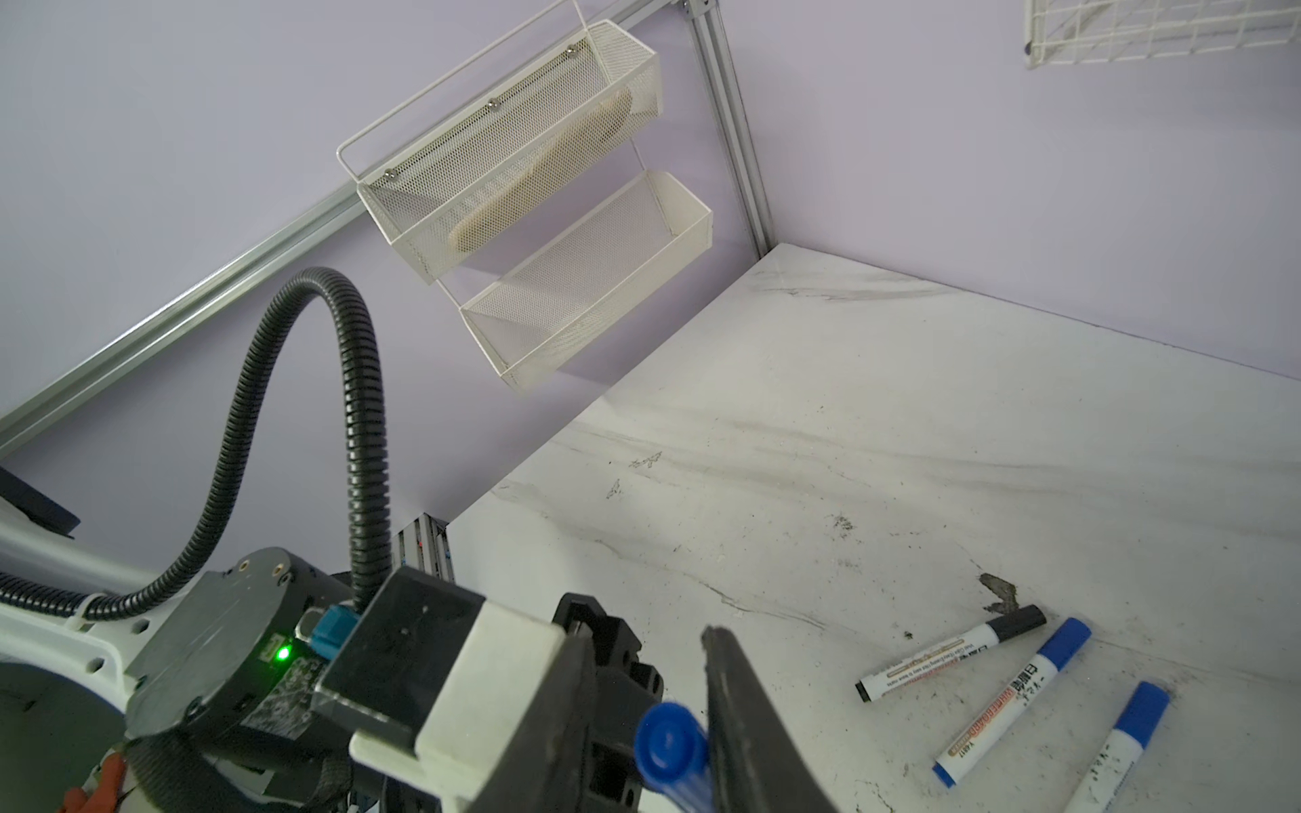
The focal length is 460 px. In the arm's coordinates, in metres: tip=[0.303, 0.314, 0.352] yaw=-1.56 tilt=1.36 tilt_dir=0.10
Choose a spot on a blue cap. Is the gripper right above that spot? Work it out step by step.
Blue cap: at (1149, 698)
Spot straight below the gripper: below the picture
Gap right in the picture ≈ 0.199 m
Gap up in the picture ≈ 0.057 m
Picture right, in the arm's axes = (cos(yaw), sin(yaw)) = (cos(-1.56), sin(-1.56)) = (0.011, -1.000)
Picture up, in the arm's axes = (-sin(yaw), cos(yaw)) = (1.000, 0.011)
Move = gap right × picture right + gap up × picture up = 0.199 × (0.011, -1.000) + 0.057 × (1.000, 0.011) = (0.059, -0.198) m
Goal = tip + move = (0.303, 0.314) + (0.059, -0.198) = (0.362, 0.116) m
Distance to move = √(0.059² + (-0.198)²) = 0.207 m
Lined up (within 0.02 m)? 0.207 ≥ 0.02, so no
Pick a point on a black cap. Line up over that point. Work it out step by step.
Black cap: at (1023, 619)
Spot straight below the gripper: below the picture
Gap right in the picture ≈ 0.160 m
Gap up in the picture ≈ 0.108 m
Picture right, in the arm's axes = (cos(yaw), sin(yaw)) = (cos(-1.56), sin(-1.56)) = (0.011, -1.000)
Picture up, in the arm's axes = (-sin(yaw), cos(yaw)) = (1.000, 0.011)
Move = gap right × picture right + gap up × picture up = 0.160 × (0.011, -1.000) + 0.108 × (1.000, 0.011) = (0.110, -0.159) m
Goal = tip + move = (0.303, 0.314) + (0.110, -0.159) = (0.413, 0.155) m
Distance to move = √(0.110² + (-0.159)²) = 0.193 m
Lined up already (within 0.02 m)? 0.193 ≥ 0.02, so no
